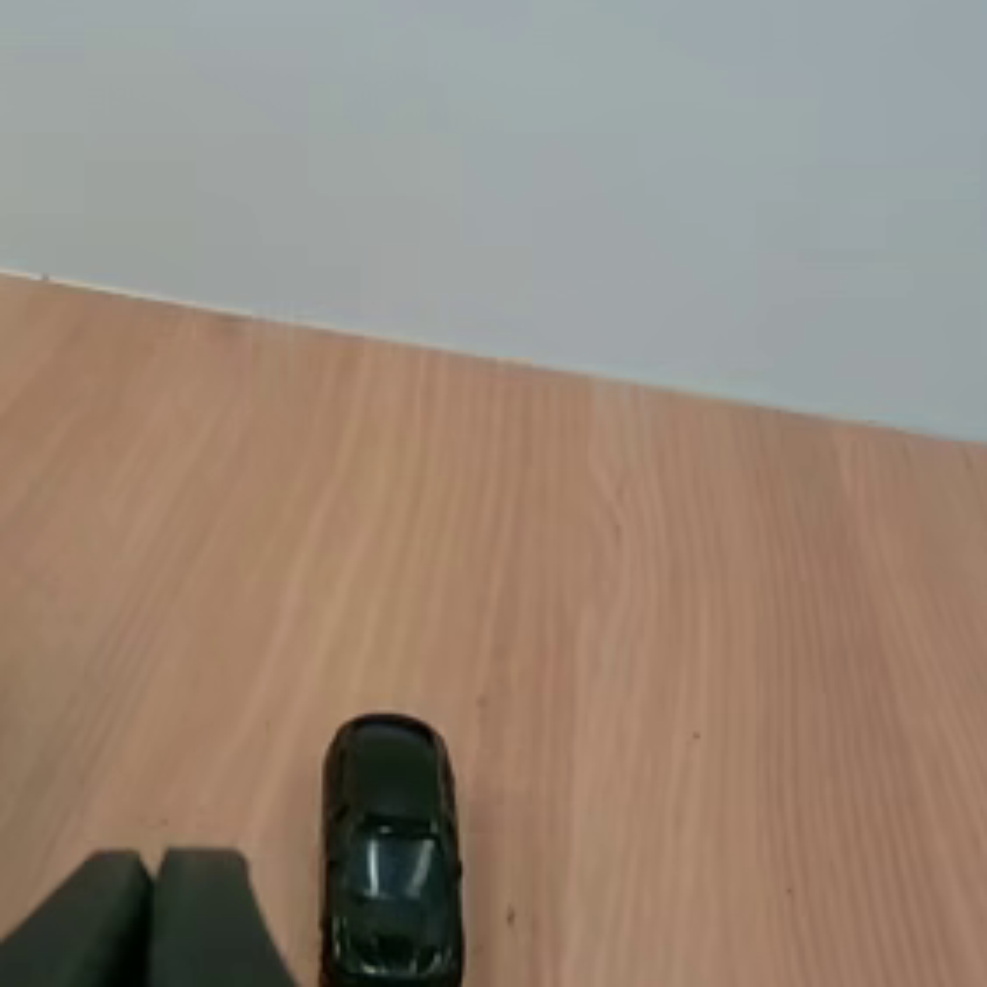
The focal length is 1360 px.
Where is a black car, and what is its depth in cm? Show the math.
Position in the image: (390, 785)
Endpoints: (327, 861), (460, 861)
Size in the image = 460 - 327 = 133 px
Real size ≈ 2.6 cm
Distance from the camera = focal length * real size / size in the image = 1360 * 2.6 / 133 = 26.6 cm
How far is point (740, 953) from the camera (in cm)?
27.9
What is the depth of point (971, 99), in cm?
40.9
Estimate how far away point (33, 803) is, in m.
0.293
